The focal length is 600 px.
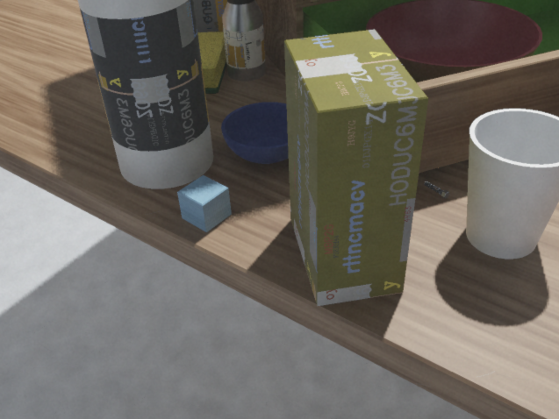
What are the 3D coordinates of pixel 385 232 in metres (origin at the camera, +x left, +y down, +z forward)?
(-0.067, 0.015, 0.387)

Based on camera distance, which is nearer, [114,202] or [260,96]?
[114,202]

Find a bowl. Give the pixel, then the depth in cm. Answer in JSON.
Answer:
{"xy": [258, 131], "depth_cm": 58.6}

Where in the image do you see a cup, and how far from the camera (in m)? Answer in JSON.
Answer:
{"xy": [513, 188], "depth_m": 0.401}

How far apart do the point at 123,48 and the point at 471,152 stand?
263mm

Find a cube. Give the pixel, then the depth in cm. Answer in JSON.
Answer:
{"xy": [204, 202], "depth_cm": 46.8}

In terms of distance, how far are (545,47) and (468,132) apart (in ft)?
0.850

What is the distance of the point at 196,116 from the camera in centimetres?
51.0

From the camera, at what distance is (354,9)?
67.5 centimetres

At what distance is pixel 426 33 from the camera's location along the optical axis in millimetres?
686

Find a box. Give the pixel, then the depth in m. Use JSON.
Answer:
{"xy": [352, 162], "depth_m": 0.347}

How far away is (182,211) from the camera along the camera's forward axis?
1.616ft

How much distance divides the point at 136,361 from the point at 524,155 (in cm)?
106.8

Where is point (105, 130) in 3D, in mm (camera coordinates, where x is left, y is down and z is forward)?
(178, -81, 615)

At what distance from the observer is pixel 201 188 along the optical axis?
482 mm

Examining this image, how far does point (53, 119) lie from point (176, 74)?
0.227 m

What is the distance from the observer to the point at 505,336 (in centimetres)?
39.5

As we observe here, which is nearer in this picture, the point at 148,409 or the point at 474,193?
the point at 474,193

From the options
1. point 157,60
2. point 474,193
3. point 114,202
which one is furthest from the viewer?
point 114,202

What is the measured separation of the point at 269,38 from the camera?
70.5cm

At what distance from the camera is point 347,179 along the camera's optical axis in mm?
354
